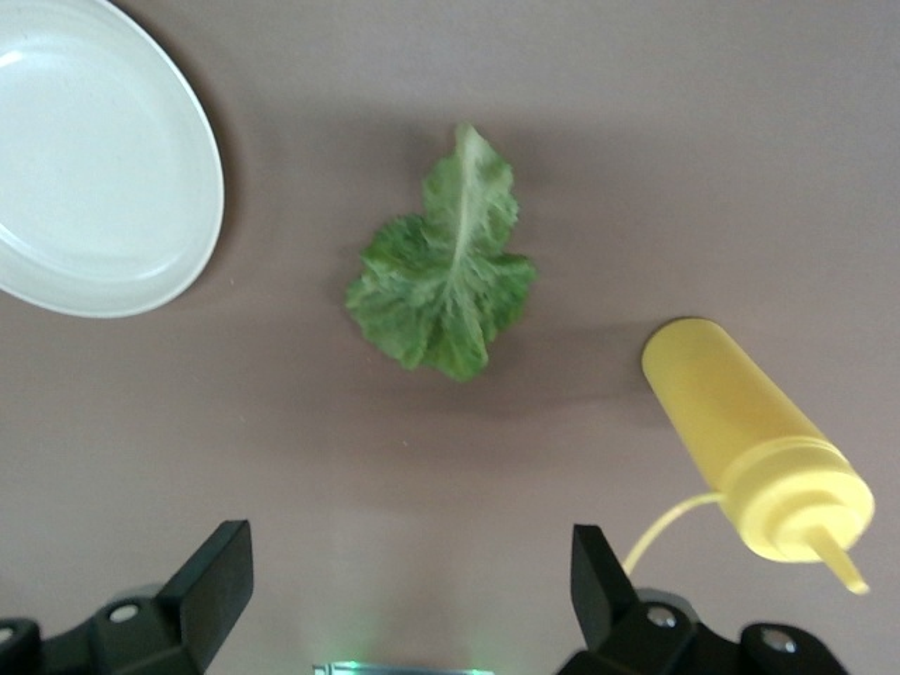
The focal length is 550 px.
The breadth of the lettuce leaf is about 107mm.
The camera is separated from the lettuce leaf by 360mm.
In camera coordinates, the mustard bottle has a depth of 279mm.
